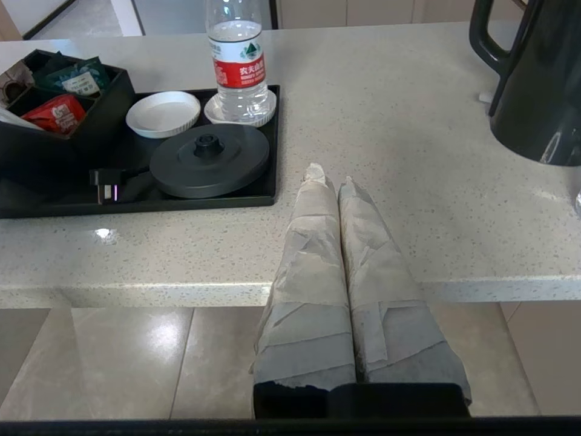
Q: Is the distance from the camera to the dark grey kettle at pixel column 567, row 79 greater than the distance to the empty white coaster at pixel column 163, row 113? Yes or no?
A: no
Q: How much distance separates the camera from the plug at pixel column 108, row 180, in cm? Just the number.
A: 40.7
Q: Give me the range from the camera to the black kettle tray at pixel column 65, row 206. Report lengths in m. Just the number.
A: 0.395
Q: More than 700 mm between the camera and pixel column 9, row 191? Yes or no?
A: no
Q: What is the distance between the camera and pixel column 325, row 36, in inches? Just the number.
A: 26.8
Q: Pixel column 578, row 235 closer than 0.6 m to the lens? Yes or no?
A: yes
